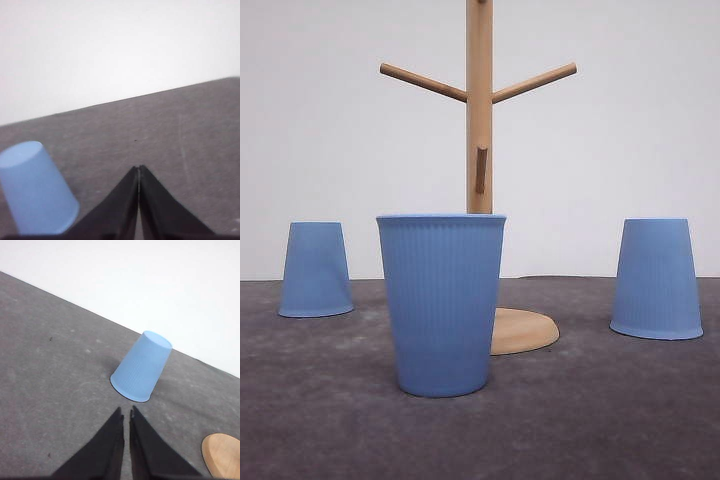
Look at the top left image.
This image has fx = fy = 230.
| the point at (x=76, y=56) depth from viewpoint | 68 cm. |
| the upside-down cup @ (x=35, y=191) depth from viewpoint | 28 cm. |
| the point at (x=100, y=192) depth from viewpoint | 35 cm. |
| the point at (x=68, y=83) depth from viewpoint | 72 cm. |
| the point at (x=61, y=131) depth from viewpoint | 61 cm. |
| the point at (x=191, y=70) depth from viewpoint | 70 cm. |
